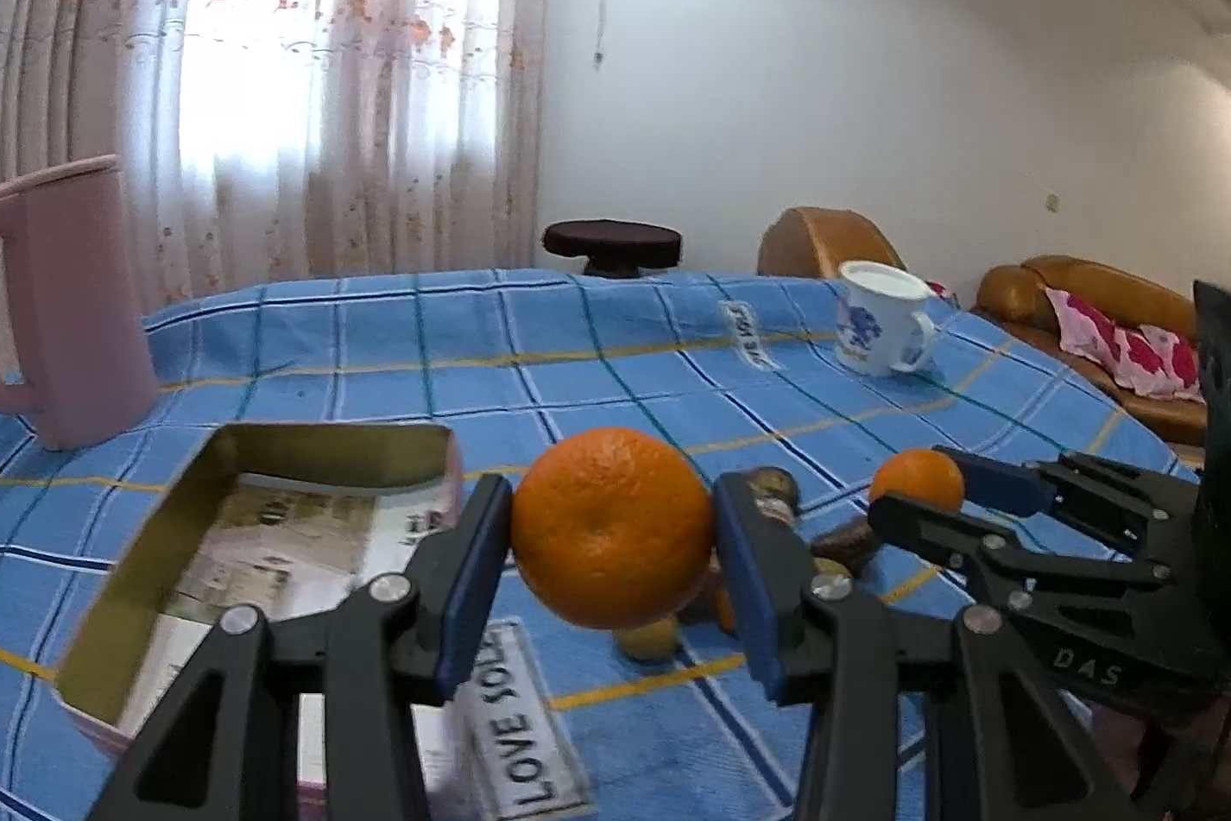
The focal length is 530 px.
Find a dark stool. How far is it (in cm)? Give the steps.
Pixel: (618, 247)
Opposite edges: (542, 241), (680, 256)
Apparent span = √((680 - 542)² + (256 - 241)²) = 139 px
Real span ≈ 58.4 cm
Distance from the camera = focal length × real span / apparent span = 530 × 58.4 / 139 = 222.7 cm
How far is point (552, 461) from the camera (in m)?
0.11
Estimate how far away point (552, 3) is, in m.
2.26
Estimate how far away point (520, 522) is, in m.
0.11
